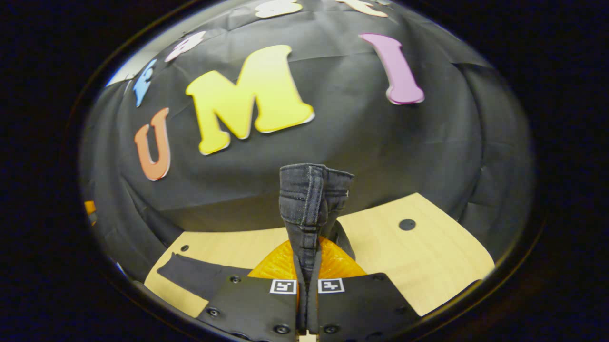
1. How far is point (407, 224) from me, looking through this camera? Measure in cm.
Its depth is about 38.1 cm.
2. camera to point (422, 121) distance pls
Measure in cm.
That's 41.6 cm.
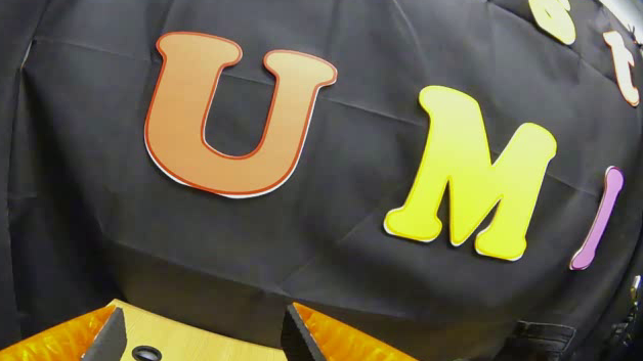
3. How far is point (443, 337) from me, looking through this camera? Measure in cm.
Its depth is about 64.3 cm.
4. camera to point (100, 232) distance pls
Measure in cm.
That's 52.0 cm.
